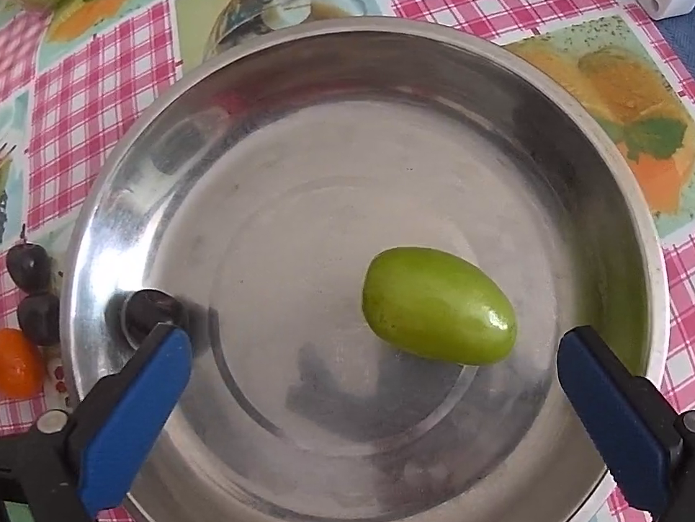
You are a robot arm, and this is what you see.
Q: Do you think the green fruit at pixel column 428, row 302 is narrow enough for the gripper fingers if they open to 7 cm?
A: yes
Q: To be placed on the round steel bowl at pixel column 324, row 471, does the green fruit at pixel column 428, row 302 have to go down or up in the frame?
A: down
